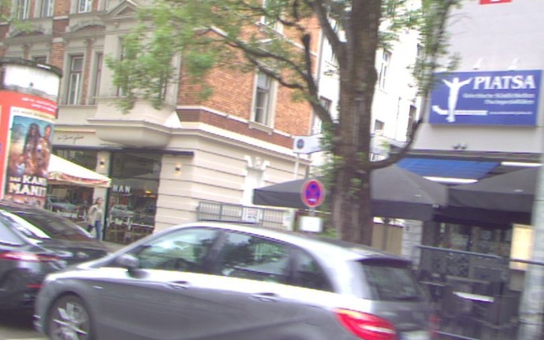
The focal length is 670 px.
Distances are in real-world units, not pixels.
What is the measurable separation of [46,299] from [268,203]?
655 centimetres

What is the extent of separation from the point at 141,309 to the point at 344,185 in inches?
212

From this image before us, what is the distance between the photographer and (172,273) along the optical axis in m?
6.30

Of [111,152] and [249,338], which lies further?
[111,152]

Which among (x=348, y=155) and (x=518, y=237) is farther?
(x=518, y=237)

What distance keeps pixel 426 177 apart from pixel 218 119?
11.1 meters

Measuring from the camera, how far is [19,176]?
57.9 feet

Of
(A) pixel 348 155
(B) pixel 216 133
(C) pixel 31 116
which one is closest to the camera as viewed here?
(A) pixel 348 155

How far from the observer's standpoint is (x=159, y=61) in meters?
11.3

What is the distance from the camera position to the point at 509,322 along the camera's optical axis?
9.32 m

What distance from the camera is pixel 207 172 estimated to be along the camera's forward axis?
950 inches

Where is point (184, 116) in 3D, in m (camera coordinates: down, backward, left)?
(-1.80, -24.39, 3.04)

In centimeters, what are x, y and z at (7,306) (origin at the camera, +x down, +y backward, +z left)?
(151, -788, 301)

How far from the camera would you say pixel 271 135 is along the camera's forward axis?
2694 centimetres

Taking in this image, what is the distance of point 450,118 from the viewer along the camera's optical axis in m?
17.8

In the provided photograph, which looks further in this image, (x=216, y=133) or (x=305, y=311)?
(x=216, y=133)

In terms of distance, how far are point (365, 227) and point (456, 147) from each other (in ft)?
25.0

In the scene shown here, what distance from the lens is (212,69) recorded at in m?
11.2

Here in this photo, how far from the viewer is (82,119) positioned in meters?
27.9

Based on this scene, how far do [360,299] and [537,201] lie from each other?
5.63 metres

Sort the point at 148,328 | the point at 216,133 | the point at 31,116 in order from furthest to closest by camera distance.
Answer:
the point at 216,133 > the point at 31,116 > the point at 148,328

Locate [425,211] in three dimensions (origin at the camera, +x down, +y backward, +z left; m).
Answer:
(0.67, -11.06, -2.59)

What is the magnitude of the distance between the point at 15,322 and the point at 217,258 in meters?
3.64
